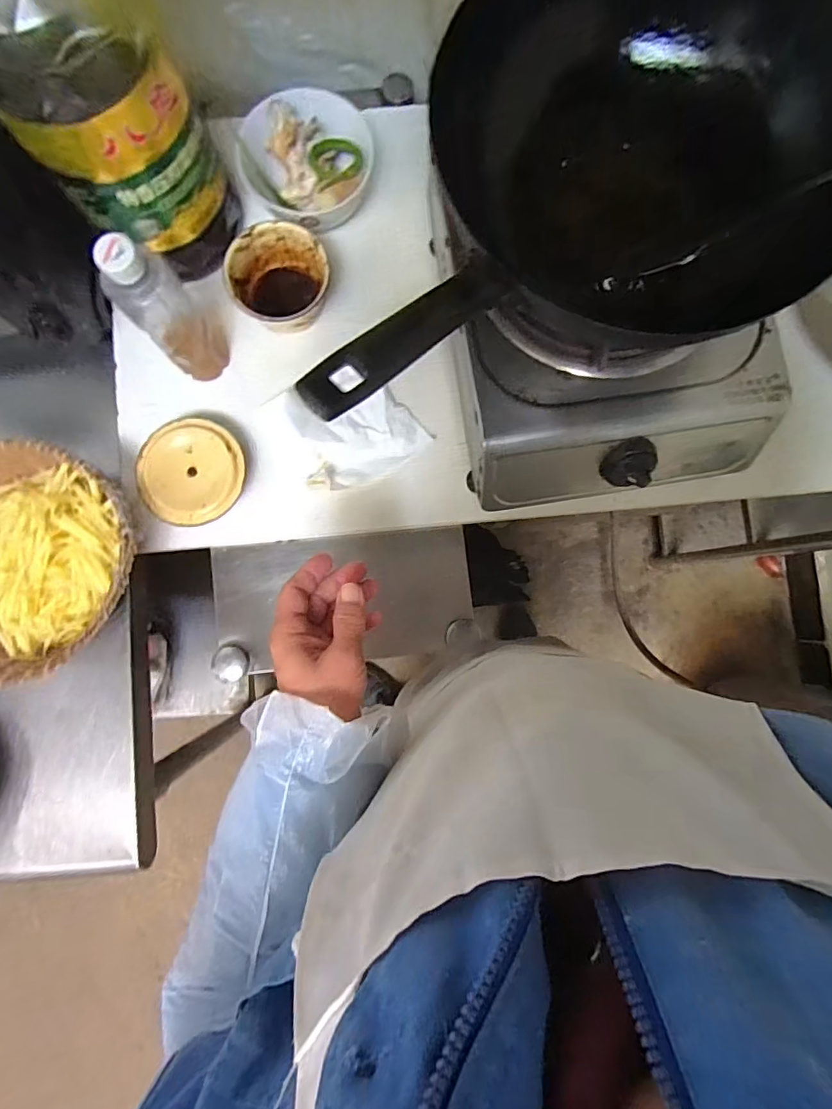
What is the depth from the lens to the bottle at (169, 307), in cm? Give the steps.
Edges: (96, 240), (227, 367)
Actual span across the line of sight ~ 17.3 cm
Span in the image = sqrt((227 - 96)**2 + (367 - 240)**2) = 182 px
Focal length ~ 510 px
Distance = focal length * actual span / span in the image = 510 * 17.3 / 182 = 48.5 cm
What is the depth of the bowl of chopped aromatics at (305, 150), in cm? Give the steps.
Edges: (316, 88), (316, 230)
Actual span across the line of sight ~ 15.2 cm
Span in the image = 230 - 88 = 142 px
Distance = focal length * actual span / span in the image = 510 * 15.2 / 142 = 54.6 cm
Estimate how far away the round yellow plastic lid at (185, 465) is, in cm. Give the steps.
Edges: (135, 470), (247, 470)
Actual span across the line of sight ~ 11.9 cm
Span in the image = 247 - 135 = 112 px
Distance = focal length * actual span / span in the image = 510 * 11.9 / 112 = 54.2 cm
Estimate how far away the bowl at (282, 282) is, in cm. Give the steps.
Edges: (277, 220), (277, 330)
Actual span across the line of sight ~ 11.9 cm
Span in the image = 330 - 220 = 110 px
Distance = focal length * actual span / span in the image = 510 * 11.9 / 110 = 55.2 cm
